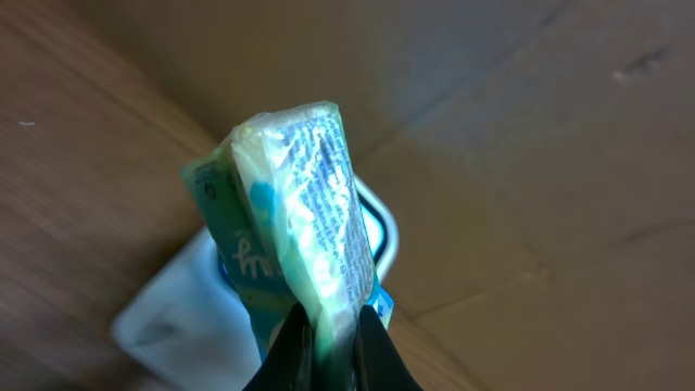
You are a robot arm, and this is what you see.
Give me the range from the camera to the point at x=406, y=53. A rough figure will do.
204 millimeters
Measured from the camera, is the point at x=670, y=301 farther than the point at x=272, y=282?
Yes
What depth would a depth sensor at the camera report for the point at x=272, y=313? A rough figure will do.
91 millimeters
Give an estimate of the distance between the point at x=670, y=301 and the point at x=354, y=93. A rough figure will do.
255 millimeters
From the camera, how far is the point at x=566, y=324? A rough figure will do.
279 millimeters
